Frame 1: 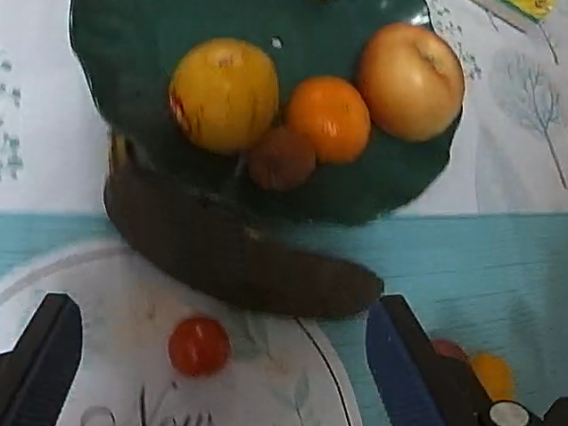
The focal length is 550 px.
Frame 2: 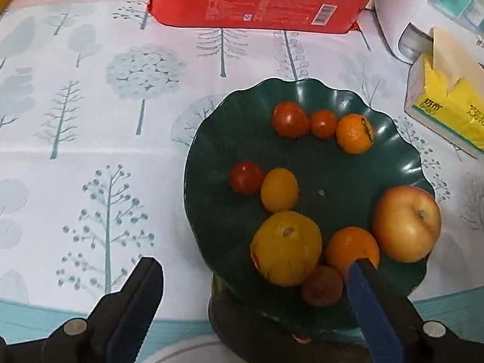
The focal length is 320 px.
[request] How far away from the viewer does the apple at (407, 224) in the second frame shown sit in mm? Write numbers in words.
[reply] two hundred thirty-three millimetres
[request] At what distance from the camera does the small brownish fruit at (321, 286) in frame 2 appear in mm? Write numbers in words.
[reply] two hundred twenty-six millimetres
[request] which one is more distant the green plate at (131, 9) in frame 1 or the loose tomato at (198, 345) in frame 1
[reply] the green plate
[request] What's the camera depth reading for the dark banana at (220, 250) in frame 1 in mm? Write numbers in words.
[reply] two hundred thirty-five millimetres
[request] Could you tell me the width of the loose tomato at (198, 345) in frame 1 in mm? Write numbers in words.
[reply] twenty-six millimetres
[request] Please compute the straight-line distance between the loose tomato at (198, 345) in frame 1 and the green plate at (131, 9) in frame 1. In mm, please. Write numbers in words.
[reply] one hundred eighty-six millimetres
